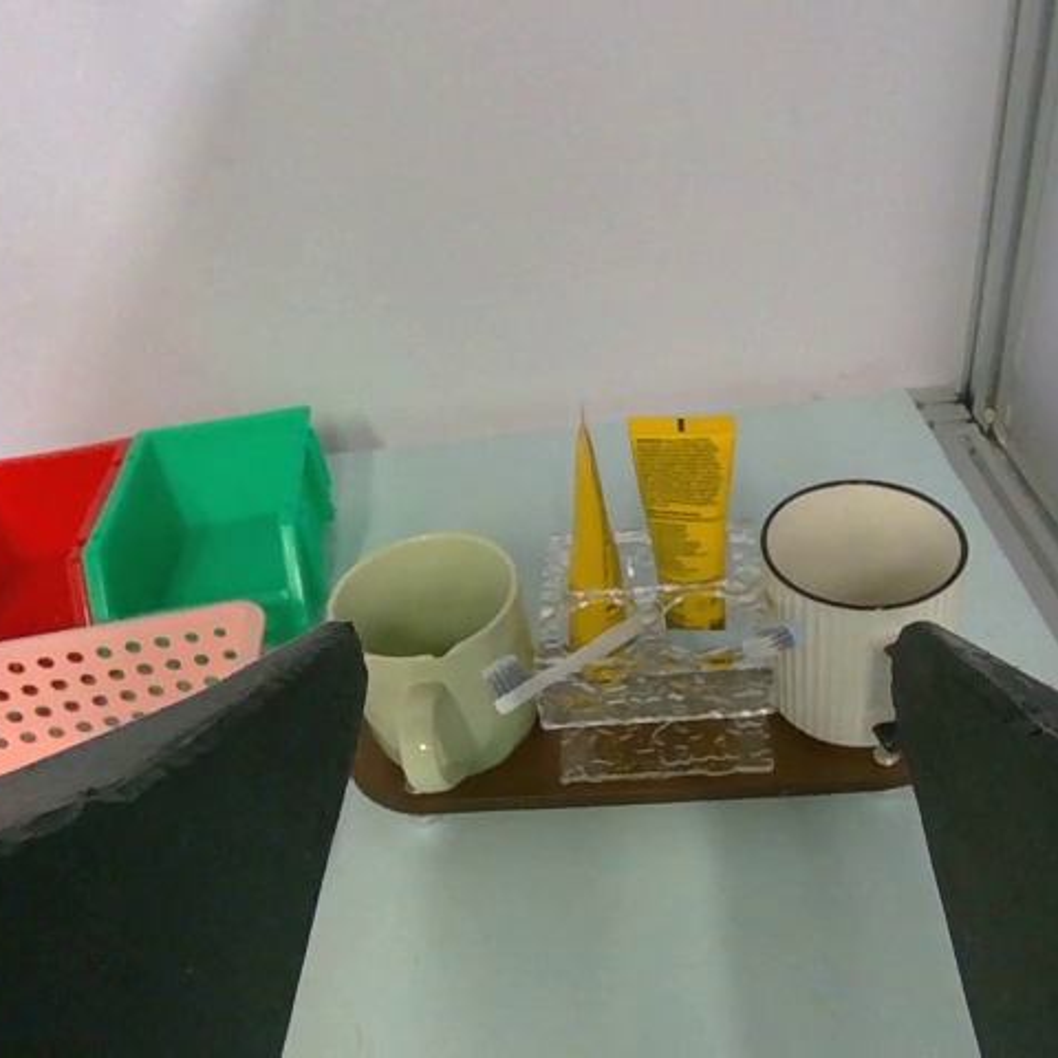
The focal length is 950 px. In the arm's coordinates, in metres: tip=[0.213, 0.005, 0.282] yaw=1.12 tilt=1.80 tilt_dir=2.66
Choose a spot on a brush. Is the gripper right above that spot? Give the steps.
Brush: pixel (576, 662)
Where the gripper would land: below the picture
Gap right in the picture ≈ -0.042 m
Gap up in the picture ≈ 0.171 m
Picture right, in the arm's axes = (cos(yaw), sin(yaw)) = (cos(1.12), sin(1.12)) = (0.436, 0.900)
Picture up, in the arm's axes = (-sin(yaw), cos(yaw)) = (-0.900, 0.436)
Move = gap right × picture right + gap up × picture up = -0.042 × (0.436, 0.900) + 0.171 × (-0.900, 0.436) = (-0.172, 0.037) m
Goal = tip + move = (0.213, 0.005) + (-0.172, 0.037) = (0.041, 0.042) m
Length of the move = √((-0.172)² + 0.037²) = 0.176 m
Lined up (within 0.02 m)? 0.176 ≥ 0.02, so no
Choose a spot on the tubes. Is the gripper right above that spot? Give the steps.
Tubes: pixel (686, 497)
Where the gripper would land: below the picture
Gap right in the picture ≈ 0.010 m
Gap up in the picture ≈ 0.240 m
Picture right, in the arm's axes = (cos(yaw), sin(yaw)) = (cos(1.12), sin(1.12)) = (0.436, 0.900)
Picture up, in the arm's axes = (-sin(yaw), cos(yaw)) = (-0.900, 0.436)
Move = gap right × picture right + gap up × picture up = 0.010 × (0.436, 0.900) + 0.240 × (-0.900, 0.436) = (-0.212, 0.114) m
Goal = tip + move = (0.213, 0.005) + (-0.212, 0.114) = (0.001, 0.119) m
Length of the move = √((-0.212)² + 0.114²) = 0.241 m
Lined up (within 0.02 m)? 0.241 ≥ 0.02, so no
